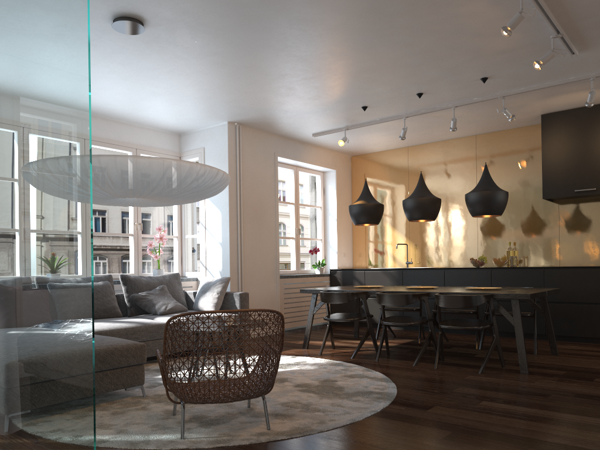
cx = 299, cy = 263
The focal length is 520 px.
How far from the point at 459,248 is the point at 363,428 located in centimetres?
515

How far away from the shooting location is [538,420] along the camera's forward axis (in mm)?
3096

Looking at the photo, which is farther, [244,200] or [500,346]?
[244,200]

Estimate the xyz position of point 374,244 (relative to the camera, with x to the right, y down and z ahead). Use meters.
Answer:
(1.23, -0.32, 8.51)

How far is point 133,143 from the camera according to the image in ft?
21.6

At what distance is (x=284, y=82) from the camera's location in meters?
5.20

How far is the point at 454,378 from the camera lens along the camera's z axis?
4.27 metres

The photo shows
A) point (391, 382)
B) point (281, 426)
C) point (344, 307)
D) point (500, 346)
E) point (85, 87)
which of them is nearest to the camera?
point (85, 87)

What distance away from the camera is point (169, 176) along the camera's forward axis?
3.38 meters

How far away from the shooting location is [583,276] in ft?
19.6

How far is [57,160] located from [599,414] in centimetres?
334

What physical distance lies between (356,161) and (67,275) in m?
7.04

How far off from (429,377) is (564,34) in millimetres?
2971

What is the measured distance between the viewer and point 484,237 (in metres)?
7.38

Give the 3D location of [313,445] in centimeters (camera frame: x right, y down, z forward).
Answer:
(7, 95, 272)

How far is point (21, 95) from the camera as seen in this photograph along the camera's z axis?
95.9 inches

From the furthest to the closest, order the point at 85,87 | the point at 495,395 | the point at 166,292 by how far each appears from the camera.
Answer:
1. the point at 166,292
2. the point at 495,395
3. the point at 85,87

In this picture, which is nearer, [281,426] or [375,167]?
[281,426]

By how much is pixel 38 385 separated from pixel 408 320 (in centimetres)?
349

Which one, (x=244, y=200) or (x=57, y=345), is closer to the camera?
(x=57, y=345)

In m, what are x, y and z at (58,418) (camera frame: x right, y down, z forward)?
(-1.04, 0.67, 2.24)

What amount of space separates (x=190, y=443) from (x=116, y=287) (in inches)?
145

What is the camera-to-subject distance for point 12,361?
253cm
